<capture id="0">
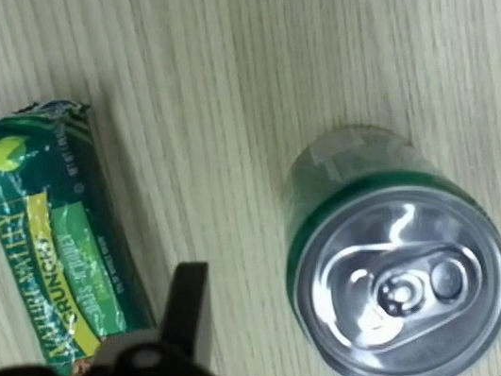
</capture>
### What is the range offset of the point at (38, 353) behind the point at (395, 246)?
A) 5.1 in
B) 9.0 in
A

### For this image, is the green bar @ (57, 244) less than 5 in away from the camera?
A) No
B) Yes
A

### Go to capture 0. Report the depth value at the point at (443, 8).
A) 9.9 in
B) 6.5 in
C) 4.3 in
A

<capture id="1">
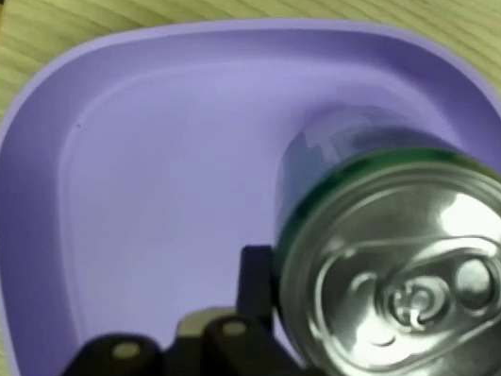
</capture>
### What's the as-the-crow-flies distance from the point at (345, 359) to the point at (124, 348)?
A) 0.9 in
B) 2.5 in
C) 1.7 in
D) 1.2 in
C

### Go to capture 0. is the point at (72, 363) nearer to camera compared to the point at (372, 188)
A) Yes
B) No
B

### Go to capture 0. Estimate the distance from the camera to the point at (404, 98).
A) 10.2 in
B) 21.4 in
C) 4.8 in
A

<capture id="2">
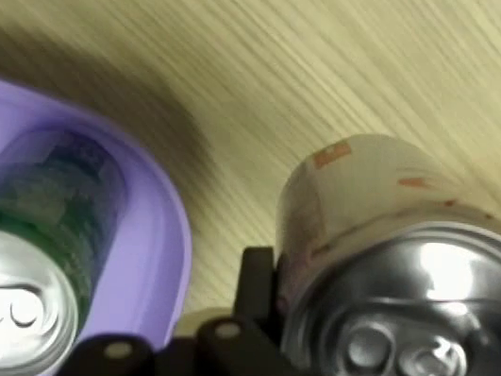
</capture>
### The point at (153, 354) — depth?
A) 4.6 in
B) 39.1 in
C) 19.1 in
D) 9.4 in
A

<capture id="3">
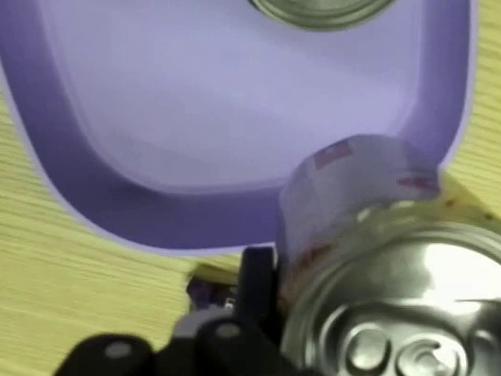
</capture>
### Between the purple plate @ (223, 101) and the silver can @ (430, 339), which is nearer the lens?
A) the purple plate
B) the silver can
B

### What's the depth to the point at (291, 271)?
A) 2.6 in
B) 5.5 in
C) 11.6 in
B

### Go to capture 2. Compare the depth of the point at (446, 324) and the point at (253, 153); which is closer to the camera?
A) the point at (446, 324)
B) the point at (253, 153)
A

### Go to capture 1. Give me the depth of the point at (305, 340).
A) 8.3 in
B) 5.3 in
B

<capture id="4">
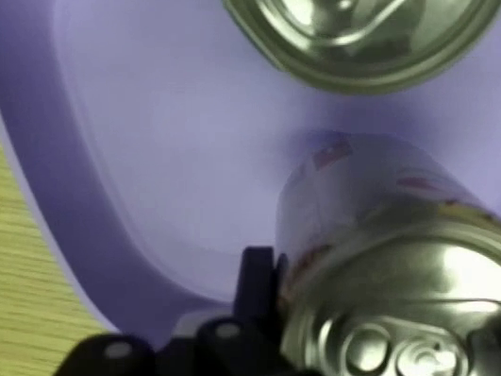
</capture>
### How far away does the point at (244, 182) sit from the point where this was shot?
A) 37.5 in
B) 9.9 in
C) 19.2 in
B

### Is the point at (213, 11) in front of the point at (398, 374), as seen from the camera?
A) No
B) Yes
A

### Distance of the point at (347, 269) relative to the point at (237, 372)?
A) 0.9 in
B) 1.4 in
B

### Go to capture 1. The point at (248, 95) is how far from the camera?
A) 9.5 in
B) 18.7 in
A

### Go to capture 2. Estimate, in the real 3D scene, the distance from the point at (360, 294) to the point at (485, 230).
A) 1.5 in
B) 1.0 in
B

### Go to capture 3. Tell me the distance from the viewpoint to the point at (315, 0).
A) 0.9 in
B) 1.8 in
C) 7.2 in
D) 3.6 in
C

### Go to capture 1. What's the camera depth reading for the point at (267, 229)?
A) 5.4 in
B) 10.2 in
B

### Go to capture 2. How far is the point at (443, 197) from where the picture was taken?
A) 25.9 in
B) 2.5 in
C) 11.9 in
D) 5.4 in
D

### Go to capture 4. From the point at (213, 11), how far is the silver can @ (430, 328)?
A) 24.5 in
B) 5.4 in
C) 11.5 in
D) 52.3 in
B

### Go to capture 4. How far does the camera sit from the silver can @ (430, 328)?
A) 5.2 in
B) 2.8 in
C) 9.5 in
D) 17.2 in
A

